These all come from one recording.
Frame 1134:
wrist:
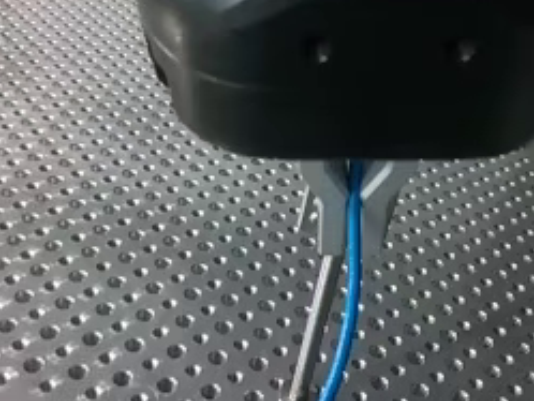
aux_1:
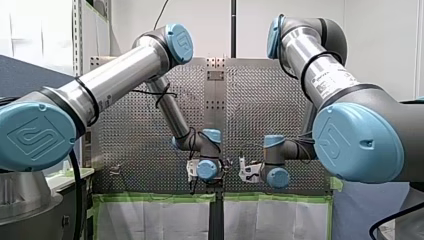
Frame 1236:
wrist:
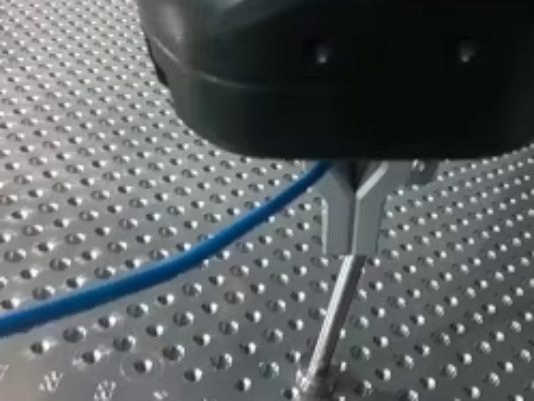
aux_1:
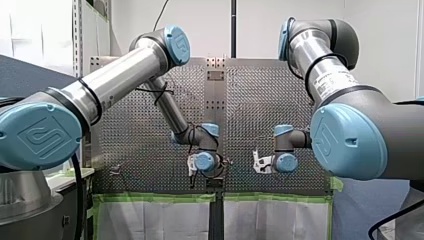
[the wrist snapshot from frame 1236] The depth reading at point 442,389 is eleven inches.
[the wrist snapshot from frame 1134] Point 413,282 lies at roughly fifteen inches from the camera.
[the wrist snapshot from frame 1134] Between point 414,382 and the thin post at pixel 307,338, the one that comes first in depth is the thin post at pixel 307,338.
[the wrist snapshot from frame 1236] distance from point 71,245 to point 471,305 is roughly eight inches
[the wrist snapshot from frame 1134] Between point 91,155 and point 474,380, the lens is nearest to point 474,380.
